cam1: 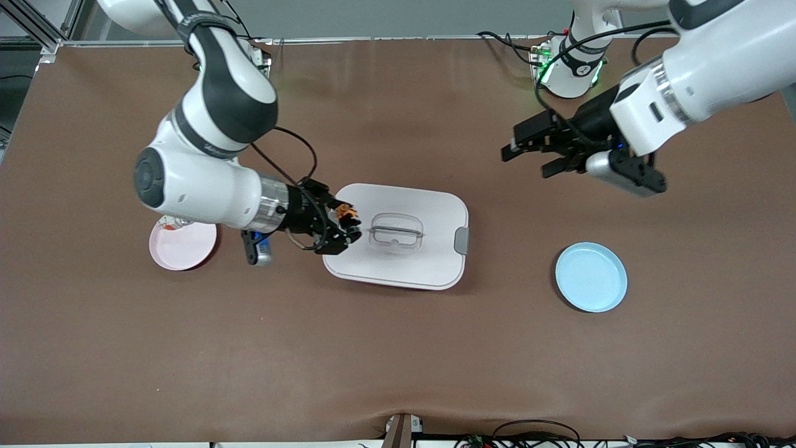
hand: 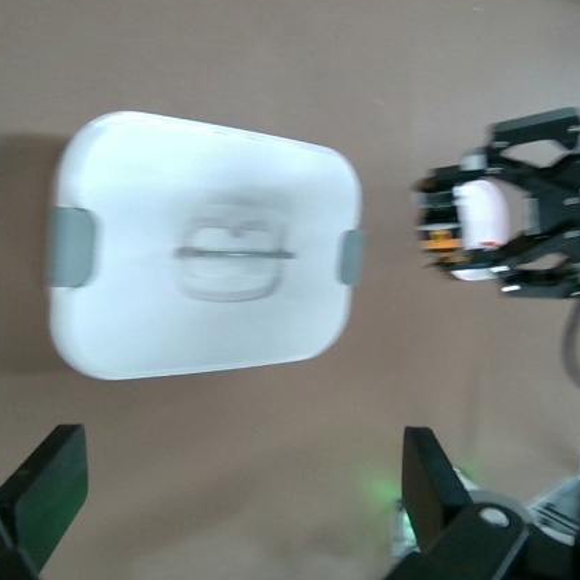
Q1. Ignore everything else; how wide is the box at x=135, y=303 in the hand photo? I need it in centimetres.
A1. 23.9

